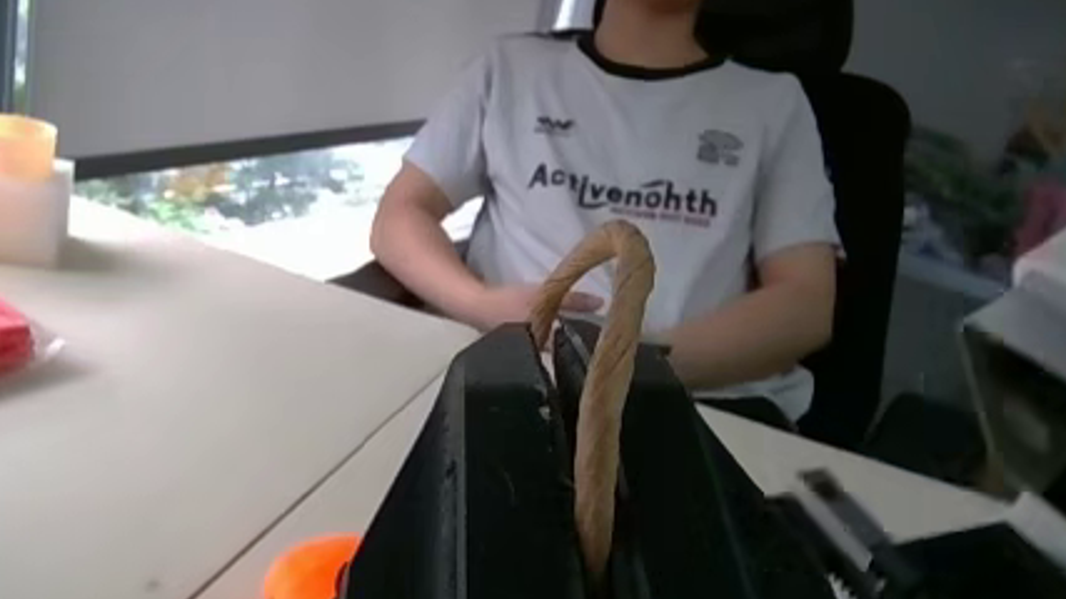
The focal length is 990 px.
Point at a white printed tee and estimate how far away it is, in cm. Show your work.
Position in the image: (570, 141)
Edge pixels: (411, 147), (831, 223)
Size in the image = √((831 - 411)² + (223 - 147)²) = 427 px
True size ≈ 48.2 cm
Depth = focal length × true size / size in the image = 990 × 48.2 / 427 = 111.8 cm
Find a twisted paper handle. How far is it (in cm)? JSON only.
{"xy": [620, 240], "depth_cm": 8.3}
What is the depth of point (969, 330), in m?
0.17
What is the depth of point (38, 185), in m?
0.66
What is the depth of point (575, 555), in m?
0.06
